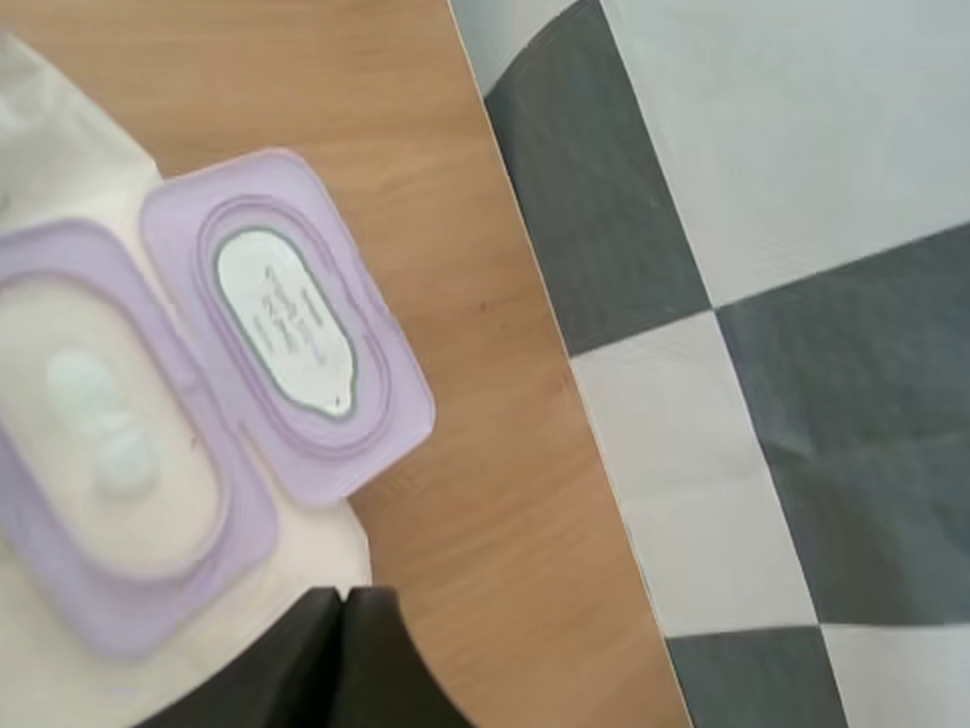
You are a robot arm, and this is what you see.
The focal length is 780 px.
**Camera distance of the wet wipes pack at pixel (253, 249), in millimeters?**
approximately 247 mm

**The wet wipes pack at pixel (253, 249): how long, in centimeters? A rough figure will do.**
approximately 11 cm

